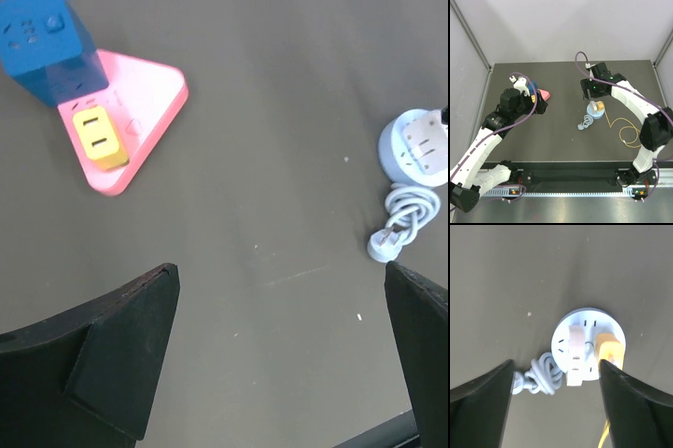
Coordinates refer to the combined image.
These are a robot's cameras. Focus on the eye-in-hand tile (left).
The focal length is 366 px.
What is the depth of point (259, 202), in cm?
40.5
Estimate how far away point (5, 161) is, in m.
0.34
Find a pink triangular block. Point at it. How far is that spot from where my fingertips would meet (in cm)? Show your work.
Where the fingertips would meet: at (280, 271), depth ≈ 14.9 cm
Pink triangular block: at (148, 98), depth ≈ 34.4 cm
Ahead = object depth - fingertip depth = 34.4 - 14.9 = 19.5 cm
Right of the fingertips ≈ -12.5 cm
Down from the fingertips ≈ -13.9 cm
Total distance = sqrt(ahead^2 + right^2 + down^2) = sqrt(19.5^2 + (-12.5)^2 + (-13.9)^2) = 27.0 cm
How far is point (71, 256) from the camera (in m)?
0.34
